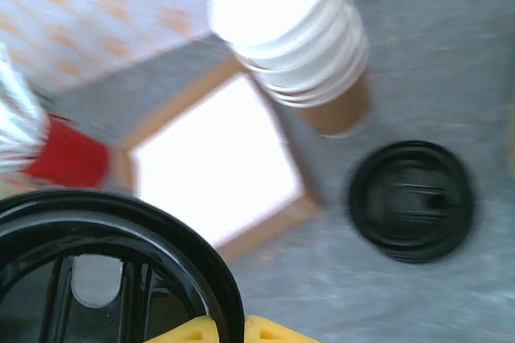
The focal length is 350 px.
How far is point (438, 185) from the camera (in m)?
0.267
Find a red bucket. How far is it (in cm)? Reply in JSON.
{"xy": [72, 159], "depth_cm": 51.5}
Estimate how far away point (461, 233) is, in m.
0.243
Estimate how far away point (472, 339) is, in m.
0.264
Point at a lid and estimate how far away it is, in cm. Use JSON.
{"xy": [411, 195], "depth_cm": 27.6}
